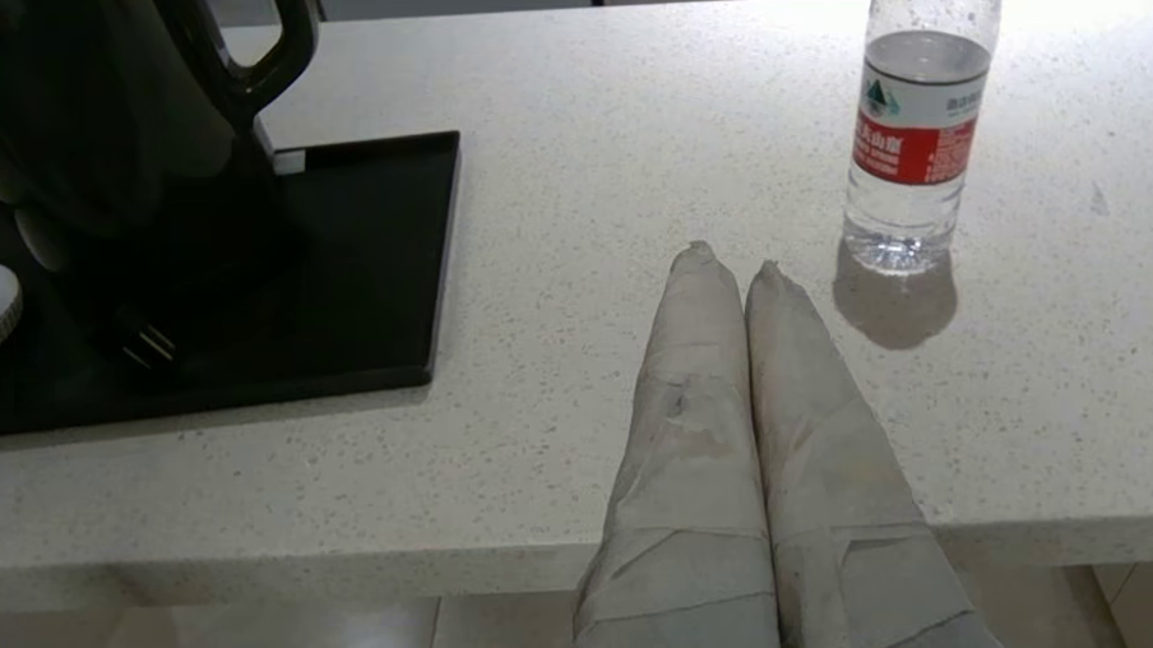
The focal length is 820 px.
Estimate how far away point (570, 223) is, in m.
0.512
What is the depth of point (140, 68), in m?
0.396
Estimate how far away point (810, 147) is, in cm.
56.1
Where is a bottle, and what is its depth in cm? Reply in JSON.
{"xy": [916, 121], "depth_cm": 39.8}
